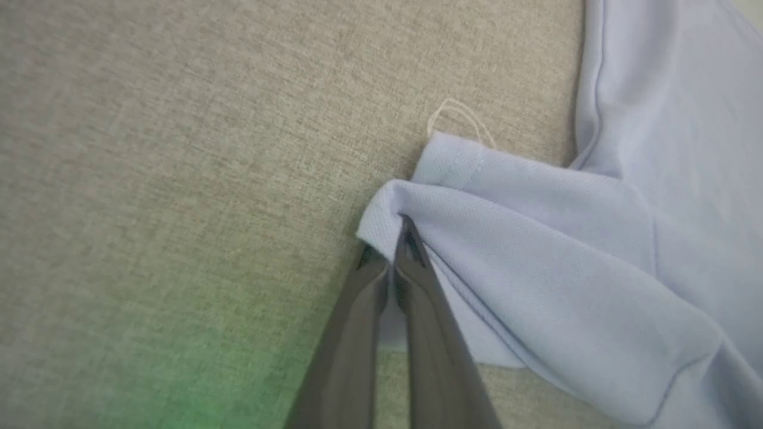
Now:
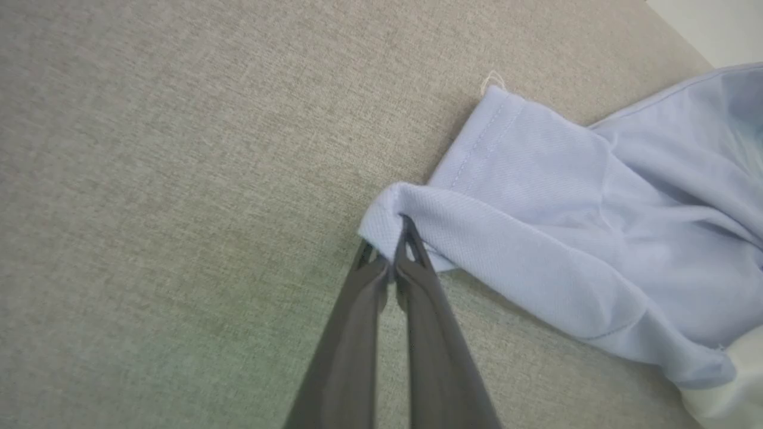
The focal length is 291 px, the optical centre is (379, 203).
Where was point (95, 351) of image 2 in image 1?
out of view
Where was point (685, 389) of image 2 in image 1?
out of view
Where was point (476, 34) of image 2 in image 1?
[472, 26]
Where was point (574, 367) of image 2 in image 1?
out of view
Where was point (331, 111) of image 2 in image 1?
[251, 165]
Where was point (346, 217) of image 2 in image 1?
[274, 323]
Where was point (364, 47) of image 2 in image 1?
[302, 61]
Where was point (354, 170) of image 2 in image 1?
[286, 253]
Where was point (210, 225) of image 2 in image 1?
[75, 356]
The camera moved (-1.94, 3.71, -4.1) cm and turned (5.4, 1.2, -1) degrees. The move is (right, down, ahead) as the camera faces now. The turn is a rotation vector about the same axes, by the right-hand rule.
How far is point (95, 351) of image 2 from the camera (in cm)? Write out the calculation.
Match in image 1: out of view, so can't triangulate
Depth ≈ 9.1 cm
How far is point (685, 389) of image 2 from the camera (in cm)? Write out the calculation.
Match in image 1: out of view, so can't triangulate
Depth ≈ 15.3 cm
